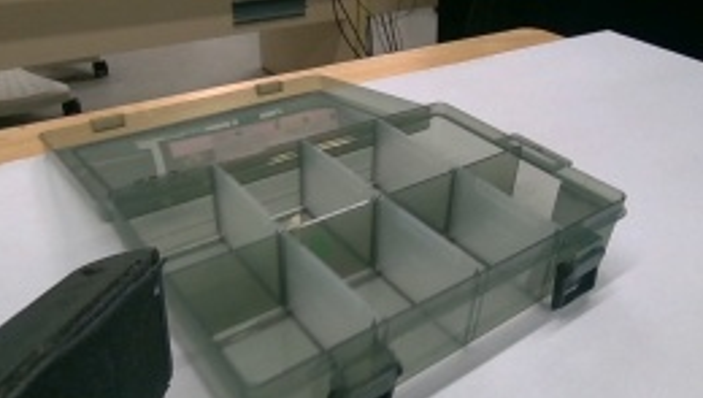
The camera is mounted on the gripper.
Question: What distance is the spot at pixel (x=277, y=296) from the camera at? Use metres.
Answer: Roughly 0.247 metres

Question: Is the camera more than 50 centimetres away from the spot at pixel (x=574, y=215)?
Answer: No

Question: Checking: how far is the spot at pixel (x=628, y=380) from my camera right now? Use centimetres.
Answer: Roughly 22.6 centimetres

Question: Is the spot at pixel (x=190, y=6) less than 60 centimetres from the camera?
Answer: No

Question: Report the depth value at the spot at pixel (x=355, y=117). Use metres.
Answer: Roughly 0.394 metres

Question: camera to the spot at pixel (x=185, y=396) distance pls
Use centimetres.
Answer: Roughly 21.3 centimetres

